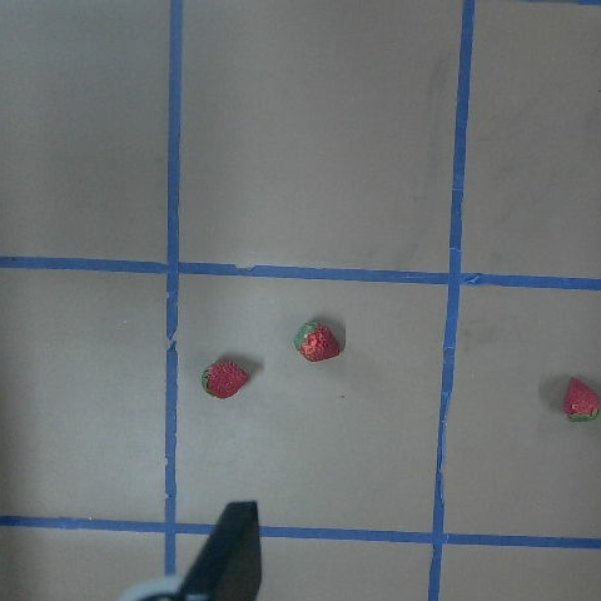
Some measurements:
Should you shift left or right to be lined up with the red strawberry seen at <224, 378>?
left
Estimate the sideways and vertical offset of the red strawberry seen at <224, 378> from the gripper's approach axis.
left by 15.2 cm, down by 3.9 cm
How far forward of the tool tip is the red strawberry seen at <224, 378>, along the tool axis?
32.0 cm
